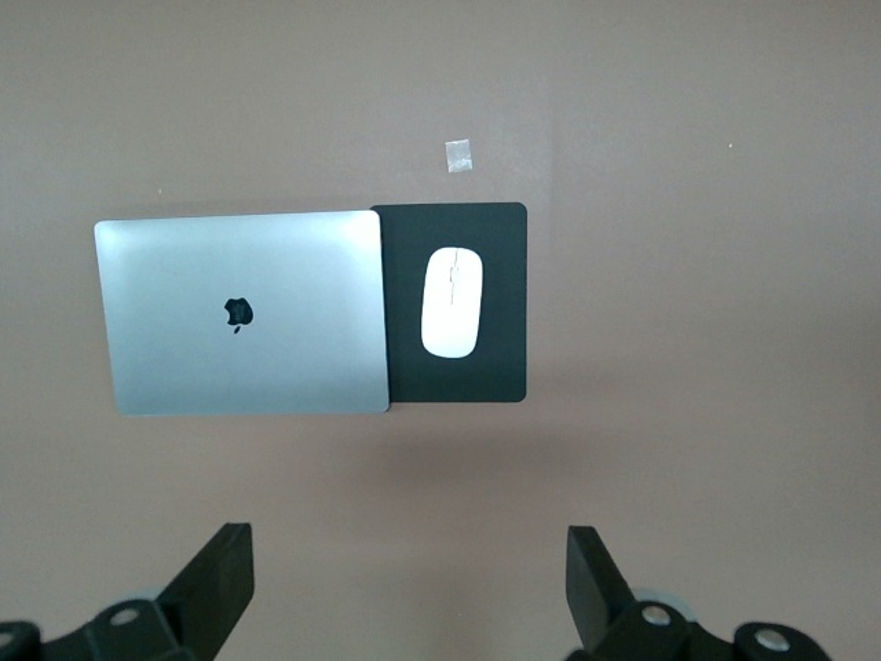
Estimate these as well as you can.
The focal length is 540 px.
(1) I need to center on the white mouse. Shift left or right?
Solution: I'm going with right.
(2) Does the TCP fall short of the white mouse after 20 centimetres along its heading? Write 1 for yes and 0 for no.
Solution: 1
